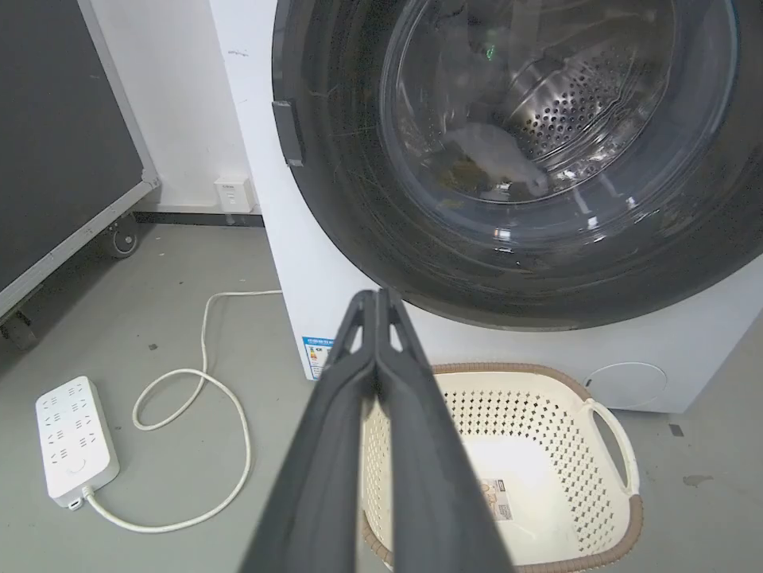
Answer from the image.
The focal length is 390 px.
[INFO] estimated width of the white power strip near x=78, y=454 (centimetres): 10.8
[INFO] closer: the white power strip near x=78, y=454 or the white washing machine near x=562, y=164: white washing machine
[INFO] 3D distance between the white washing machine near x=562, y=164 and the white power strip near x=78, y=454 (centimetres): 81.5
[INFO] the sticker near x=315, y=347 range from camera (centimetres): 62.0
